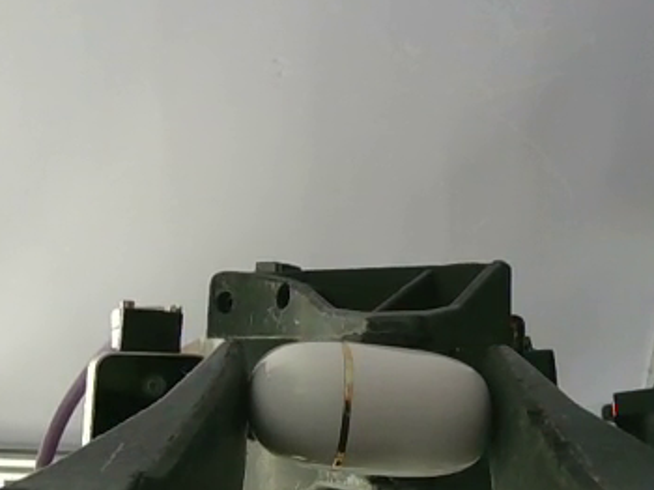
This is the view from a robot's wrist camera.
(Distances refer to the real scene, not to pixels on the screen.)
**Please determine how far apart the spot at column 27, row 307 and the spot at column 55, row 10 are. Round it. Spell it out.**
Thirty centimetres

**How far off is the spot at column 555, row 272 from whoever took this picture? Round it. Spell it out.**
Seventy-four centimetres

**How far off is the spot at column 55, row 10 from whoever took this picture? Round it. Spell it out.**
Sixty-eight centimetres

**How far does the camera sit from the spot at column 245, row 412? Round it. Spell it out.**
Thirteen centimetres

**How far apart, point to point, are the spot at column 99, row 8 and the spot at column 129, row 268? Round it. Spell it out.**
Twenty-five centimetres

